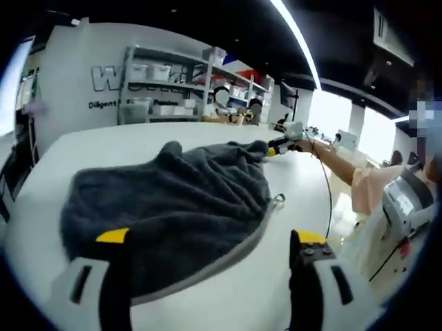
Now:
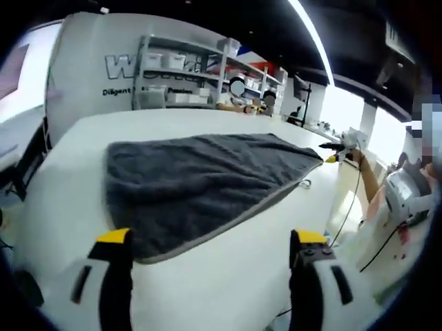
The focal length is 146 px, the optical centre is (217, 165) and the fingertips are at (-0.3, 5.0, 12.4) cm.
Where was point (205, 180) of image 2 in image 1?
[170, 222]
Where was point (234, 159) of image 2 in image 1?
[207, 188]
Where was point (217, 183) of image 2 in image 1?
[184, 226]
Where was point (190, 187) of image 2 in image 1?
[152, 231]
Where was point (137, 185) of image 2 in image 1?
[93, 227]
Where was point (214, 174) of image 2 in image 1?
[181, 214]
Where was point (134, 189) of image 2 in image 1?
[90, 233]
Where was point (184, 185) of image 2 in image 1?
[145, 227]
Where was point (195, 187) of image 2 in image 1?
[157, 231]
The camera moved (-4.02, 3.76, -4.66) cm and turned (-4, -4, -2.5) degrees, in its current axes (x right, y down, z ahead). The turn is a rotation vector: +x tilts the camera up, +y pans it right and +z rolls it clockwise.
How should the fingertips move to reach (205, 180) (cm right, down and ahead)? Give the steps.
Match in image 1: (170, 222)
Lens distortion: too large to triangulate
Depth by eye: about 22.9 cm
Right of the camera = (x - centre x) * depth / focal length = (205 - 217) * 22.9 / 146 = -1.9 cm
Down from the camera = (y - centre y) * depth / focal length = (180 - 165) * 22.9 / 146 = 2.4 cm
Offset = (right, down, depth) - fingertips = (-1.9, 2.4, 22.9) - (-0.3, 5.0, 12.4) = (-1.6, -2.6, 10.5) cm
If I closed now, would that point be between the fingertips? no
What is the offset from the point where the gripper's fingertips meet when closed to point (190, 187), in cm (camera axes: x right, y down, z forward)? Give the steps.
Match in image 1: (152, 231)
Lens distortion: too large to triangulate
Depth by eye: about 21.3 cm
Right of the camera = (x - centre x) * depth / focal length = (190 - 217) * 21.3 / 146 = -3.9 cm
Down from the camera = (y - centre y) * depth / focal length = (187 - 165) * 21.3 / 146 = 3.2 cm
Offset = (right, down, depth) - fingertips = (-3.9, 3.2, 21.3) - (-0.3, 5.0, 12.4) = (-3.6, -1.8, 8.9) cm
If I closed now, would that point be between the fingertips? no
